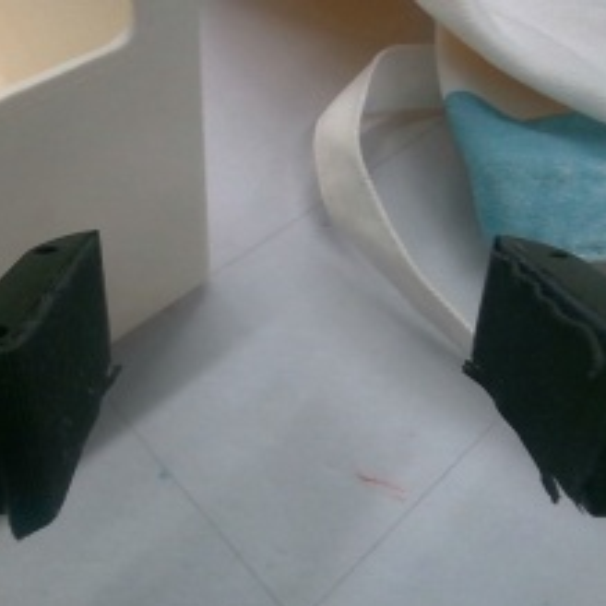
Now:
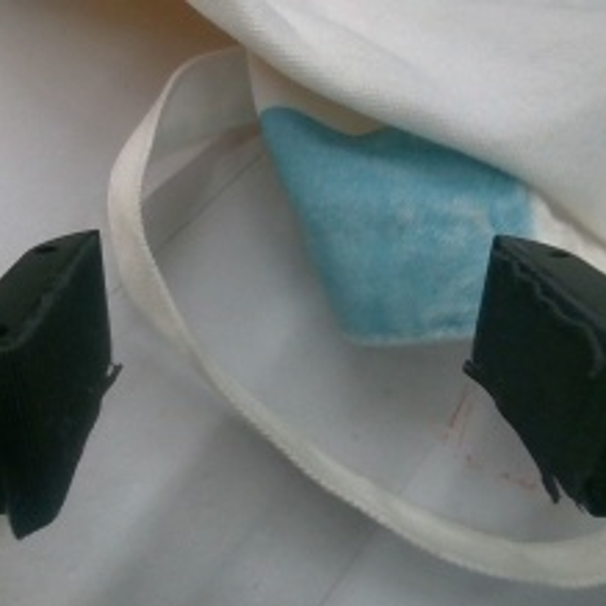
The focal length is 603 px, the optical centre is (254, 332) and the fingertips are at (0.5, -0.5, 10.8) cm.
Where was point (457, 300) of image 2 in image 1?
[601, 231]
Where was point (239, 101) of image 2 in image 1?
[419, 87]
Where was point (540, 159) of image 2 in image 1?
out of view
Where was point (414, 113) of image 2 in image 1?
[586, 96]
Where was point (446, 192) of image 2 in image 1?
[599, 159]
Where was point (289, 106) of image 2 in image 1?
[471, 91]
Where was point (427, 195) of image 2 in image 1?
[584, 159]
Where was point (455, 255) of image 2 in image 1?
[602, 202]
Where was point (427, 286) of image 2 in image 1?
[577, 222]
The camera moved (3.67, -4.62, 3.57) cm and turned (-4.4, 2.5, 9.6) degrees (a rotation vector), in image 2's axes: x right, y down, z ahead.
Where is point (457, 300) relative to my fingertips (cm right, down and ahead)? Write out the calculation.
Same point in image 1: (601, 231)
Lens distortion: small
With the camera's turn undone = (601, 231) rotated by (4.4, -2.5, -9.6) degrees = (548, 131)
Disparity in y = 131 - 300 = -169 px
Pixels from centre = 131 - 332 = -201 px
Depth = (focal length * move down - pixels from centre * move ahead) / disparity = (603 * (-4.62) - (-201) * 3.57) / (-169) = (-2785.86 - (-717.57)) / (-169) = -2068.29 / (-169) = 12.2 cm
Right of the camera = (x - centre x) * depth / focal length = (457 - 254) * 12.2 / 603 = 4.1 cm
Down from the camera = (y - centre y) * depth / focal length = (300 - 332) * 12.2 / 603 = -0.6 cm
Offset = (right, down, depth) - fingertips = (4.1, -0.6, 12.2) - (0.5, -0.5, 10.8) = (3.6, -0.1, 1.4) cm
Is that point where the fingertips would close? maybe
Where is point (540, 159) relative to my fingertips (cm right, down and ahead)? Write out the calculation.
Same point in image 1: out of view, so can't triangulate
Estimated depth ~ 13.6 cm
Right of the camera = (x - centre x) * depth / focal length = (540 - 254) * 13.6 / 603 = 6.5 cm
Down from the camera = (y - centre y) * depth / focal length = (159 - 332) * 13.6 / 603 = -3.9 cm
Offset = (right, down, depth) - fingertips = (6.5, -3.9, 13.6) - (0.5, -0.5, 10.8) = (6.0, -3.4, 2.8) cm
Is that point where the fingertips would close? no
